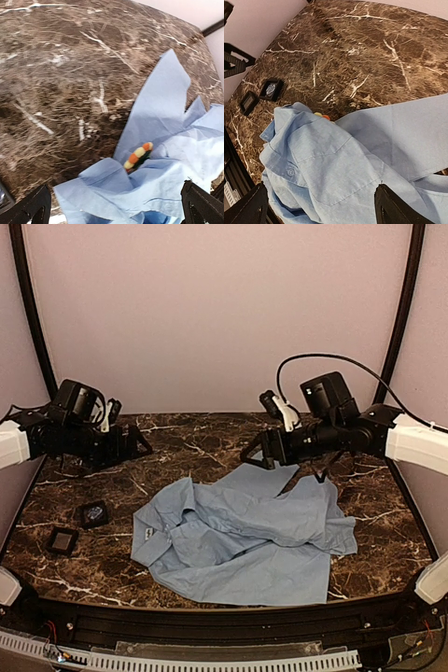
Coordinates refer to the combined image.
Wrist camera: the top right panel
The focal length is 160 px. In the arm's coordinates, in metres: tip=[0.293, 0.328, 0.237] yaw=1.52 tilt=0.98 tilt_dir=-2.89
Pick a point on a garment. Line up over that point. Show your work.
Garment: pixel (363, 154)
Where the gripper would land: (360, 188)
Gap right in the image ≈ 0.007 m
Gap up in the image ≈ 0.049 m
Image right, in the arm's axes = (cos(yaw), sin(yaw)) = (cos(1.52), sin(1.52)) = (0.051, 0.999)
Image up, in the arm's axes = (-sin(yaw), cos(yaw)) = (-0.999, 0.051)
Move = gap right · image right + gap up · image up = 0.007 · (0.051, 0.999) + 0.049 · (-0.999, 0.051) = (-0.049, 0.009) m
New position = tip + move = (0.293, 0.328) + (-0.049, 0.009) = (0.244, 0.337) m
Length of the move = √((-0.049)² + 0.009²) = 0.050 m
Lined up before moving (within 0.02 m)? 0.050 ≥ 0.02, so no
